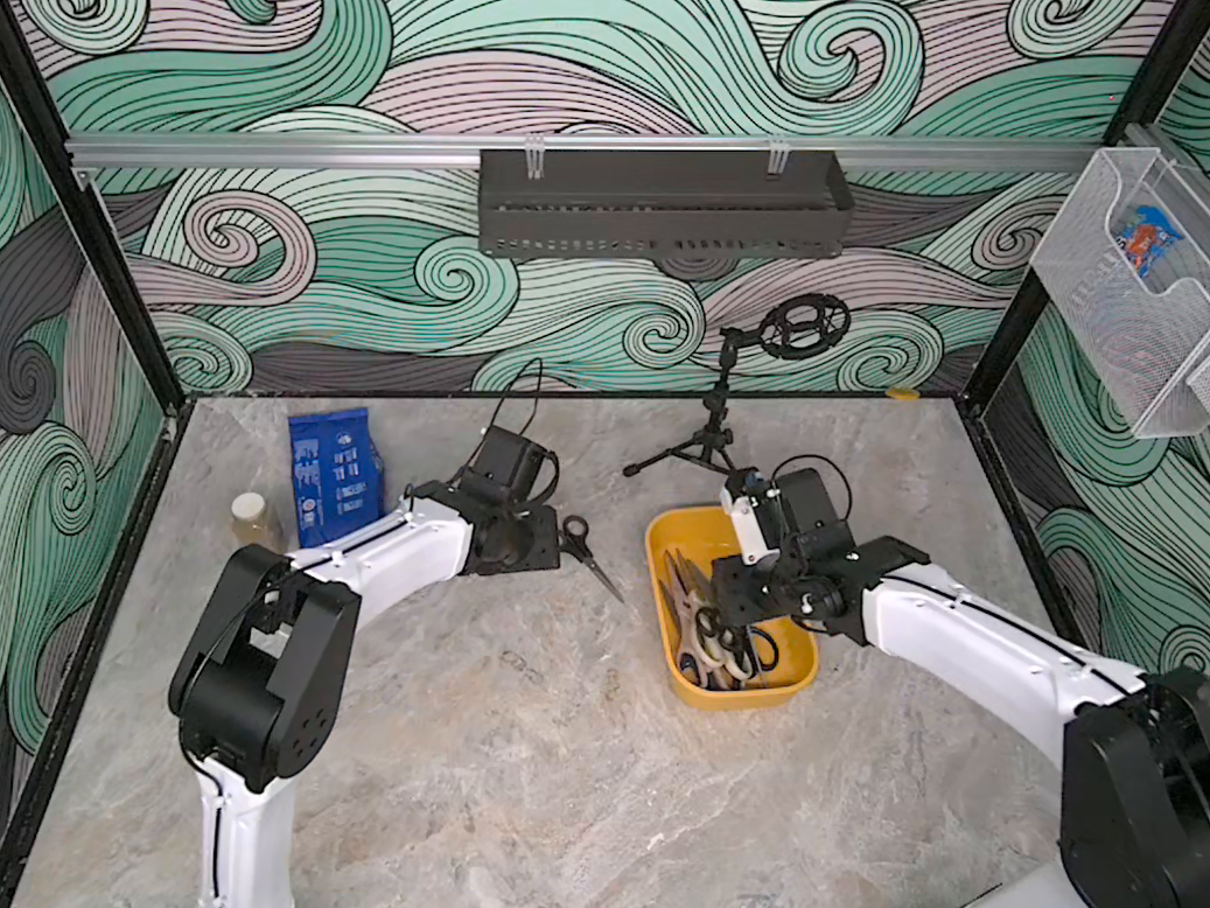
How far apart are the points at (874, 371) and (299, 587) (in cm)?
98.5
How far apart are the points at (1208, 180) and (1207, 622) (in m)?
0.45
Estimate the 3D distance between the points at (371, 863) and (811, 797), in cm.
44.7
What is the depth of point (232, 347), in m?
1.22
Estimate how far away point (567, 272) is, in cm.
111.2
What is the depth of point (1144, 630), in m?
0.95
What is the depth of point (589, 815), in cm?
85.6
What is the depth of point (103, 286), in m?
1.09
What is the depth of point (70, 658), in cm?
102.1
